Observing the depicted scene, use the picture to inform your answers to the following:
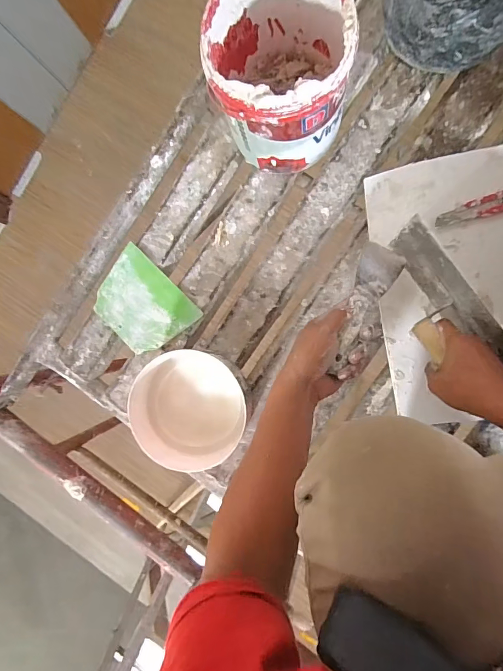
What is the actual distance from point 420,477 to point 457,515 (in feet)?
0.089

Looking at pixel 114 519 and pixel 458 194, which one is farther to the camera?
pixel 114 519

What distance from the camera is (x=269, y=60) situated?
0.597 meters

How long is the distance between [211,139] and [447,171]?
362 mm

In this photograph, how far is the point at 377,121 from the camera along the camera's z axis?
60.0 centimetres

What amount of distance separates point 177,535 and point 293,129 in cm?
68.3

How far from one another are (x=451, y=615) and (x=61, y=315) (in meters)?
0.655

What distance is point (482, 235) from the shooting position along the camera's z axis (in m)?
0.555

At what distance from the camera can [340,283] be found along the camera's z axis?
0.617 meters

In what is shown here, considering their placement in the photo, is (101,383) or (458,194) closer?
(458,194)

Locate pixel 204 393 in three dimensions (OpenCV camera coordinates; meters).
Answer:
(-0.077, 0.095, 0.642)

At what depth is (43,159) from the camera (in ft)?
7.354

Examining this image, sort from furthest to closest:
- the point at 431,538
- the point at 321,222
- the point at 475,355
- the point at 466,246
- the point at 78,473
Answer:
the point at 78,473 → the point at 321,222 → the point at 466,246 → the point at 475,355 → the point at 431,538

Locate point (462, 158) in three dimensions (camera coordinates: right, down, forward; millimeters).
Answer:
(296, -247, 554)

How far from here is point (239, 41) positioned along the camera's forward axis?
0.532 metres

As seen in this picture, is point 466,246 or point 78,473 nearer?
point 466,246

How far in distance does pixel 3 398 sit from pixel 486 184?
2.728 feet

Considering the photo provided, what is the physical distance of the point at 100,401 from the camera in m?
0.657

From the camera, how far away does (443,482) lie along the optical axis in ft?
0.782

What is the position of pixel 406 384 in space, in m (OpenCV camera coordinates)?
(0.228, 0.071, 0.583)

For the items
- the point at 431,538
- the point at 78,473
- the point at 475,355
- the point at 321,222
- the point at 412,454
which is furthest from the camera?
the point at 78,473

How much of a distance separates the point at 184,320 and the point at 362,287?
284 mm

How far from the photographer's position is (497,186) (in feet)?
1.834
